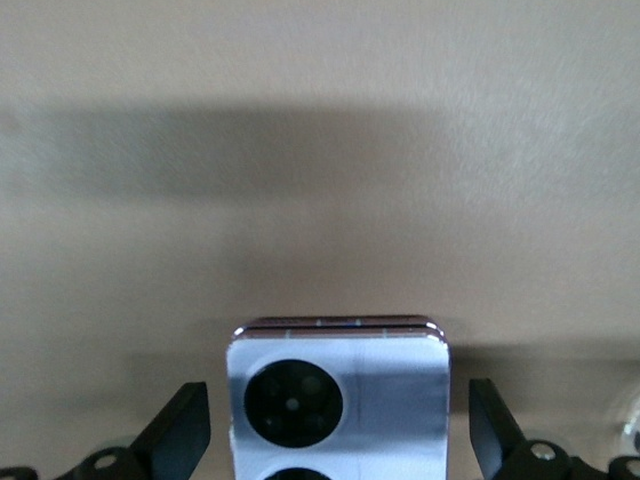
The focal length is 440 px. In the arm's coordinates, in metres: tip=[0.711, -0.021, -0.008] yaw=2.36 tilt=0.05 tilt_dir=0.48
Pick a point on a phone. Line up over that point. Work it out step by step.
Phone: at (341, 397)
Spot straight below the gripper: (339, 387)
Error right in the picture ≈ 0.002 m
Error up in the picture ≈ 0.005 m, after correcting for the viewing angle (in raw pixels, the point is below the landing spot)
Picture right, in the arm's axes = (cos(yaw), sin(yaw)) = (cos(2.36), sin(2.36)) = (-0.710, 0.704)
Picture up, in the arm's axes = (-sin(yaw), cos(yaw)) = (-0.704, -0.710)
Move = error right * picture right + error up * picture up = 0.002 * (-0.710, 0.704) + 0.005 * (-0.704, -0.710) = (-0.005, -0.002) m
New position = tip + move = (0.711, -0.021) + (-0.005, -0.002) = (0.706, -0.023) m
Length of the move = sqrt((-0.005)^2 + (-0.002)^2) = 0.005 m
Lined up already (within 0.02 m)? 0.005 < 0.02, so yes
